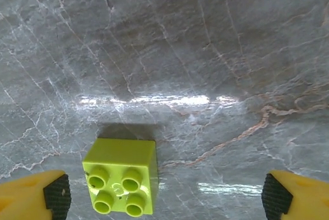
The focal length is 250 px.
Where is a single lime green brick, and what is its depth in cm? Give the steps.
Position in the image: (121, 176)
Edge pixels: (119, 211), (122, 139)
Size in pixels = √((122 − 119)² + (211 − 139)²) = 72 px
Physical size ≈ 3.6 cm
Distance from the camera = focal length × physical size ÷ size in pixels = 250 × 3.6 ÷ 72 = 12.5 cm
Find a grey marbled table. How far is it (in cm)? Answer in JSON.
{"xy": [213, 32], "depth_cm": 10.0}
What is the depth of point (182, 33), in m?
0.10
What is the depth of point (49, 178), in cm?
8.0
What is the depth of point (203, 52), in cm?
10.4
